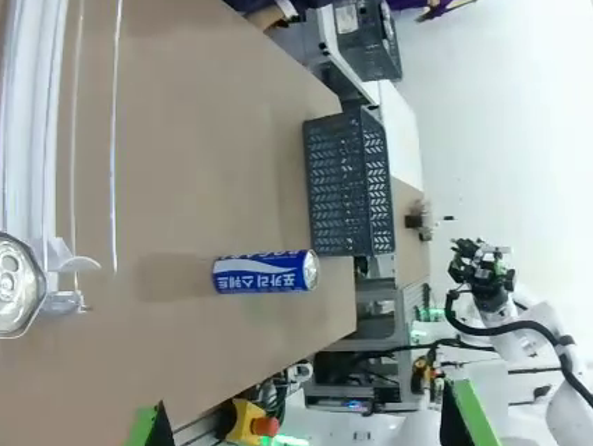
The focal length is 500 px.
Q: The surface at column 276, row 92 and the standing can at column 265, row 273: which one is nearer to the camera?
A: Comparing the surface at column 276, row 92 and the standing can at column 265, row 273, the smaller distance from the camera belongs to the standing can at column 265, row 273.
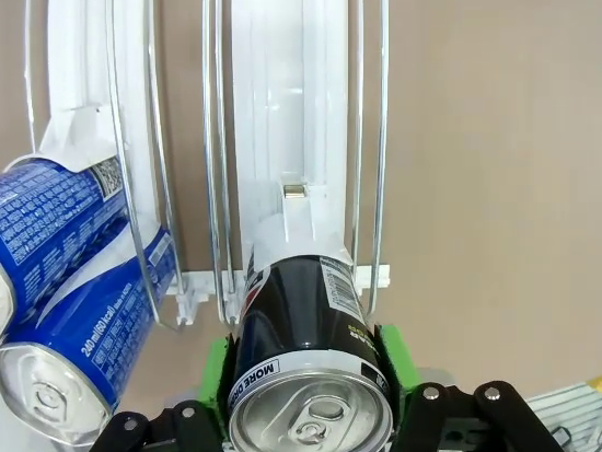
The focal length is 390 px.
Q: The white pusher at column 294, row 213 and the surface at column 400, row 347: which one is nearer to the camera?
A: Comparing the white pusher at column 294, row 213 and the surface at column 400, row 347, the smaller distance from the camera belongs to the surface at column 400, row 347.
